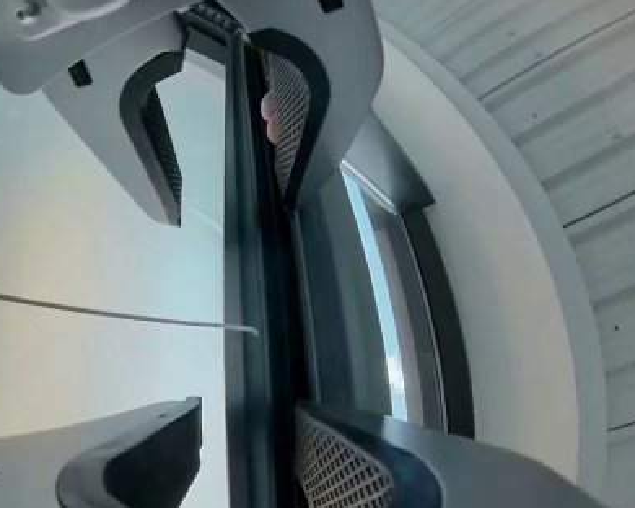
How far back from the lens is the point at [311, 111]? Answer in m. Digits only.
0.09
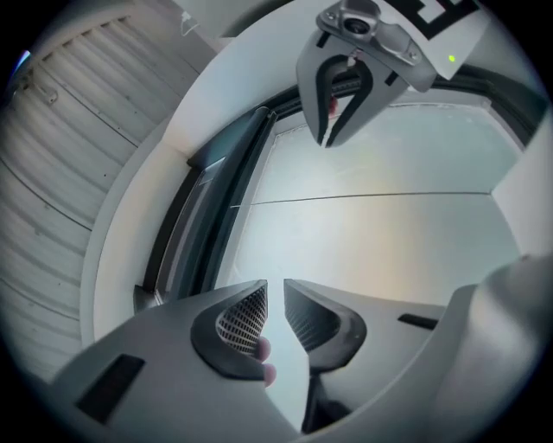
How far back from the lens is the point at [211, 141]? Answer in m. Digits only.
0.59
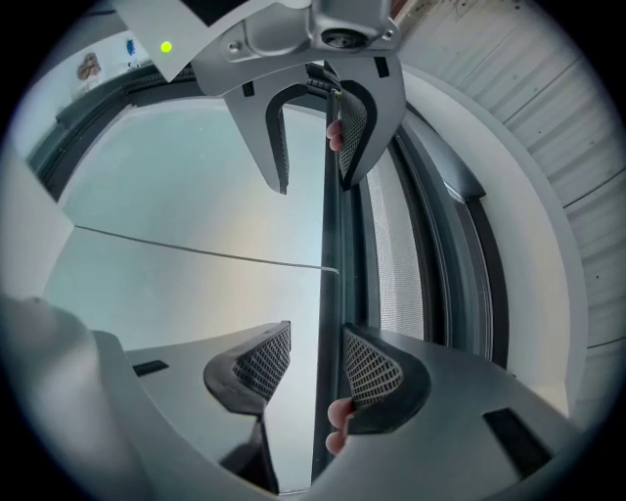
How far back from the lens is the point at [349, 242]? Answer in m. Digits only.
0.12
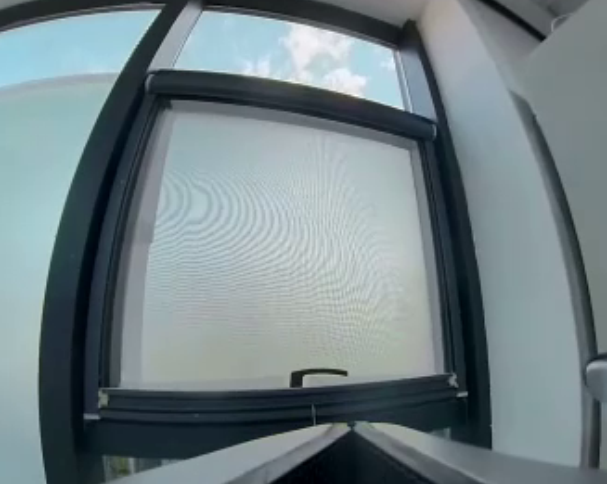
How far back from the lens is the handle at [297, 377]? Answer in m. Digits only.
0.55
